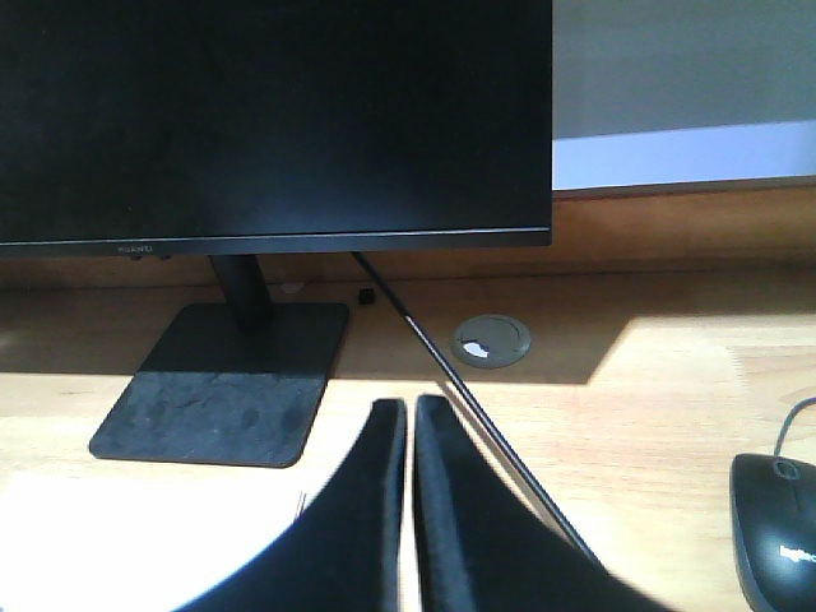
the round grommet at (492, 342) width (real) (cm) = 6.6
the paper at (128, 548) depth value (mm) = 420
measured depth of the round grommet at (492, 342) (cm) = 54.0
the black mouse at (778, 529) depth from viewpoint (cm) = 34.3
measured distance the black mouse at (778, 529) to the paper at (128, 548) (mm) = 394
